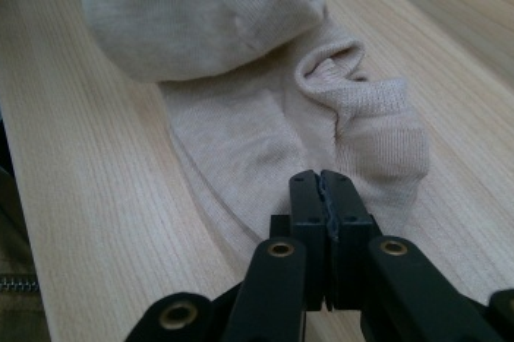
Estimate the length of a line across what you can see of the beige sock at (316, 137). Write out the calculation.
Actual span ≈ 8.0 cm
Edges: (192, 187), (407, 102)
Apparent span = sqrt((407 - 192)^2 + (187 - 102)^2) = 231 px
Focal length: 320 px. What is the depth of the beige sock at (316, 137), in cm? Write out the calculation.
Distance = focal length * actual span / apparent span = 320 * 8.0 / 231 = 11.1 cm
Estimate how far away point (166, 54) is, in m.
0.122
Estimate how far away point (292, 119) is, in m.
0.113
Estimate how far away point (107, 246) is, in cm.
11.8
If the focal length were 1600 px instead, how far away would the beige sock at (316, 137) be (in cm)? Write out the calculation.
Distance = focal length * actual span / apparent span = 1600 * 8.0 / 231 = 55.4 cm
